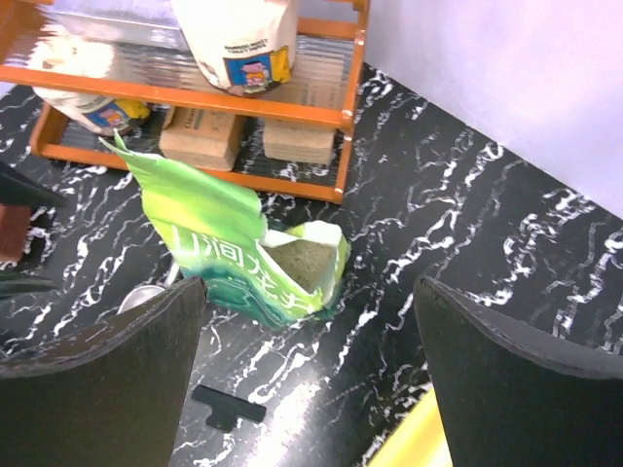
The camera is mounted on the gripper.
the spot at pixel column 585, row 69 or the spot at pixel column 123, row 327 in front = the spot at pixel column 123, row 327
the orange rack @ column 195, row 100 camera depth = 17.8 in
the spot at pixel column 262, row 297 depth from viewpoint = 16.0 in
sensor-to-spot at pixel column 485, row 443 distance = 3.6 in
nearer the camera, the spot at pixel column 580, row 264 or the spot at pixel column 217, row 80 = the spot at pixel column 217, row 80
